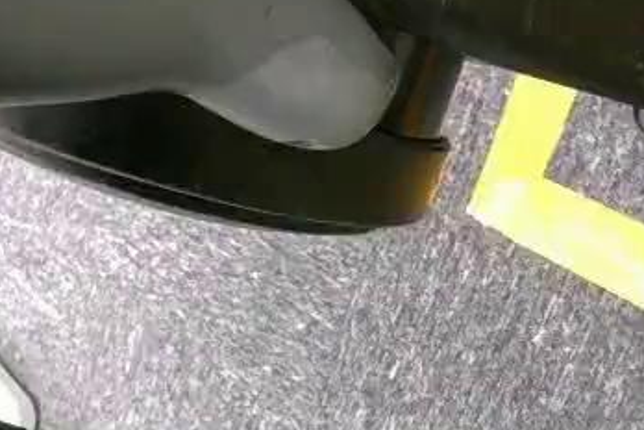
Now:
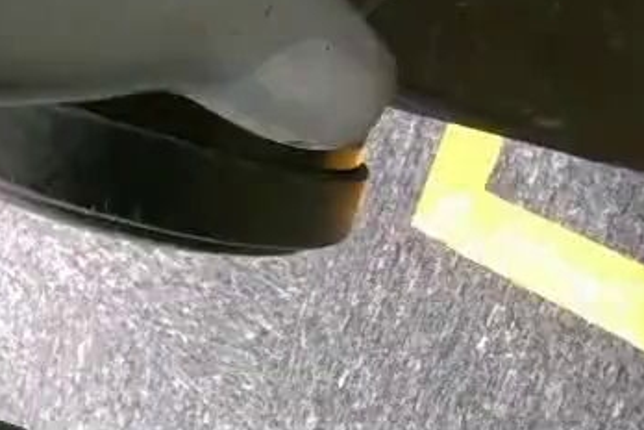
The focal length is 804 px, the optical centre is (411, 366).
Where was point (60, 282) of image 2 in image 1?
[111, 272]
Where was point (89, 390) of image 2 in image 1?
[139, 379]
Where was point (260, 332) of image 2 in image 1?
[309, 323]
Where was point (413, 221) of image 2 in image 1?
[468, 209]
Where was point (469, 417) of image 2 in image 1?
[524, 412]
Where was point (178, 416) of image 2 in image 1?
[227, 406]
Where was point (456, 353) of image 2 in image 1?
[511, 345]
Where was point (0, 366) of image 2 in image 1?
[53, 354]
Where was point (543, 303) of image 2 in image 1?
[603, 294]
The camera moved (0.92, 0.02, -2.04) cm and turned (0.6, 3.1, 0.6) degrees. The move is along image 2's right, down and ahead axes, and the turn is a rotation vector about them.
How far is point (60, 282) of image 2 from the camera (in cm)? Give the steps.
In image 1: (111, 272)
Lens distortion: small
Without the rotation = (111, 272) rotated by (-0.6, -3.1, -0.6) degrees = (60, 282)
Parallax in x = 60 - 60 = 0 px, too small to triangulate
Estimated depth ≈ 119.0 cm
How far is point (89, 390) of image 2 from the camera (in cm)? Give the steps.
In image 1: (139, 379)
Lens distortion: small
Without the rotation = (139, 379) rotated by (-0.6, -3.1, -0.6) degrees = (90, 391)
Parallax in x = 90 - 89 = 1 px, too small to triangulate
Estimated depth ≈ 117.0 cm
